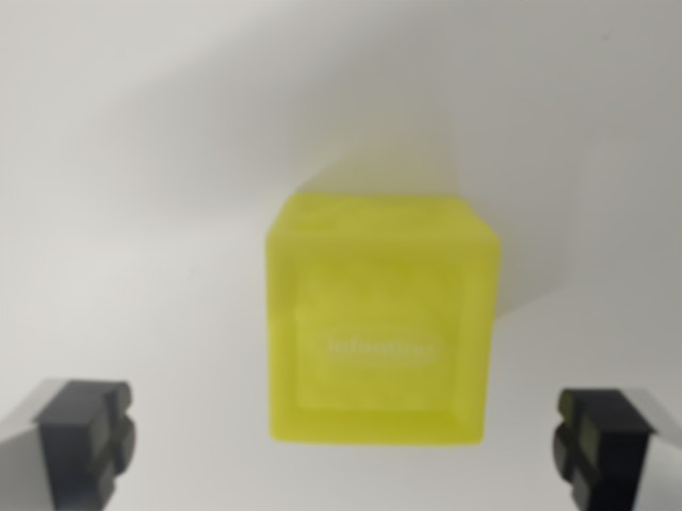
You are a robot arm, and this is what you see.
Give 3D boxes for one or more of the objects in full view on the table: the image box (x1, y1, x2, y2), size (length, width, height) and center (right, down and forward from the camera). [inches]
- yellow toy block: [266, 194, 500, 444]; [2.1, 2.1, 2.1]; [0.4, 0.5, 5.9] in

